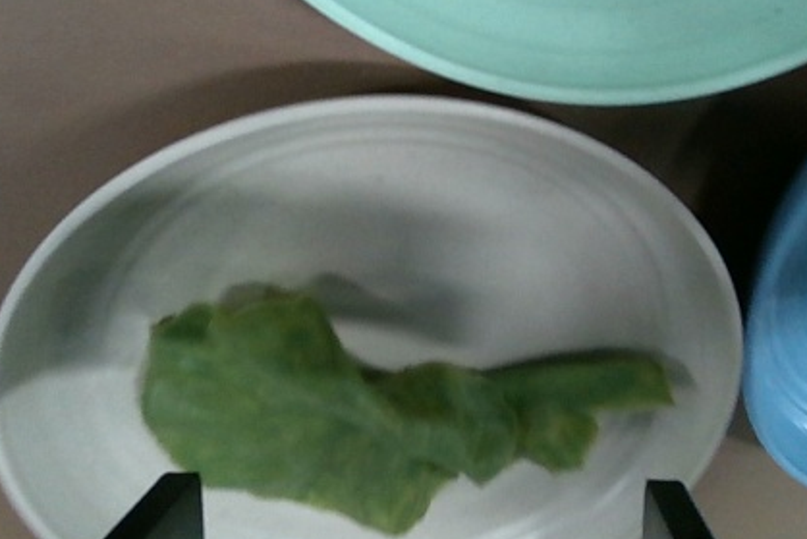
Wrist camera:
1. Suppose the photo fades out column by column, beginning on the left. Is the beige plate seen at (82, 321) gone before the middle of the picture?
yes
2. Would swinging the camera left bring the beige plate seen at (82, 321) closer to the middle of the image?
yes
